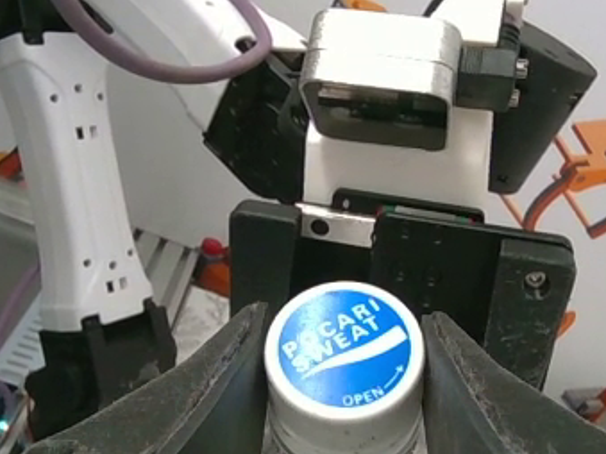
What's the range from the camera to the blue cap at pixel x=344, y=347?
Roughly 4.9 inches from the viewpoint.
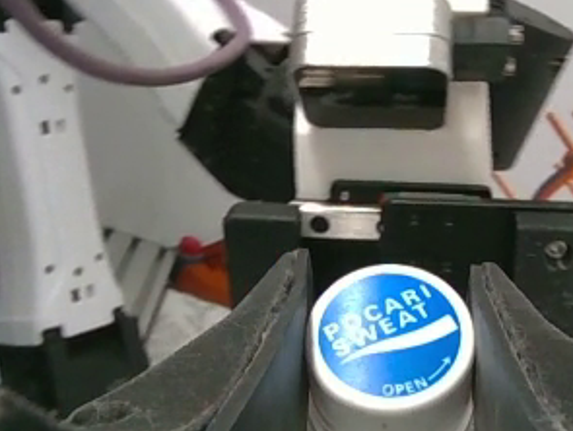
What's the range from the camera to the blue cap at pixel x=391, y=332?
Roughly 5.1 inches from the viewpoint.
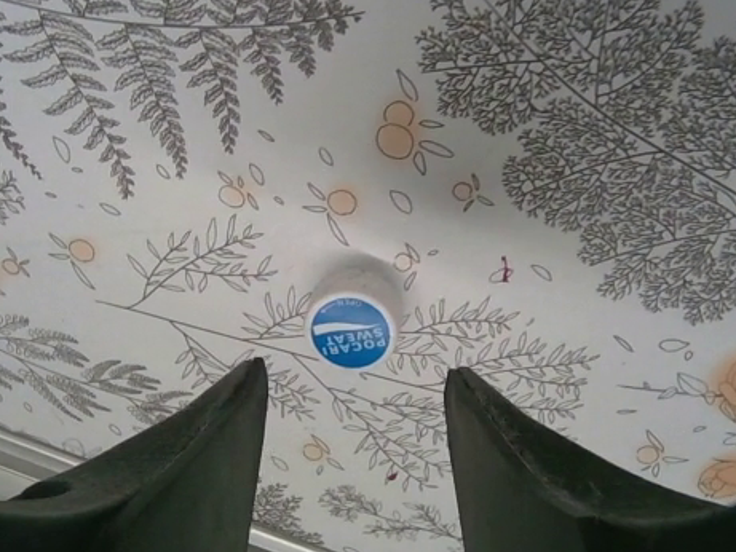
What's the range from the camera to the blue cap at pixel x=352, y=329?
Roughly 7.5 inches from the viewpoint.
